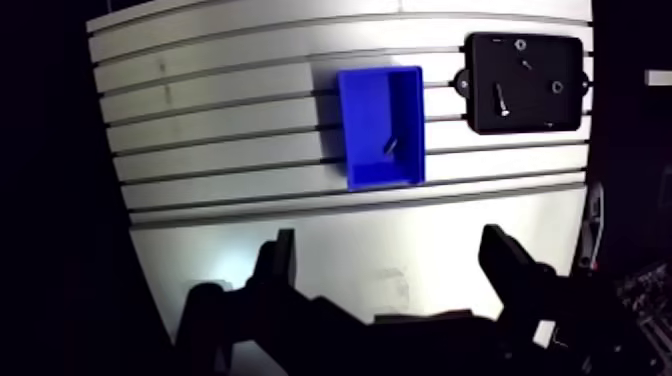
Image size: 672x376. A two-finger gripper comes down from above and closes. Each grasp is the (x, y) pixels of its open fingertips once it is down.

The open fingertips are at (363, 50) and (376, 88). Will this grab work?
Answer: Yes

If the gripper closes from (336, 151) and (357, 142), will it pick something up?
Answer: Yes

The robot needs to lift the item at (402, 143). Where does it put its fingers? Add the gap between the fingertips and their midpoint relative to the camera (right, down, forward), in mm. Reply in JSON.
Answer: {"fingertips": [[333, 124], [357, 123]], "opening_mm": 31, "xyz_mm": [31, -88, 490]}

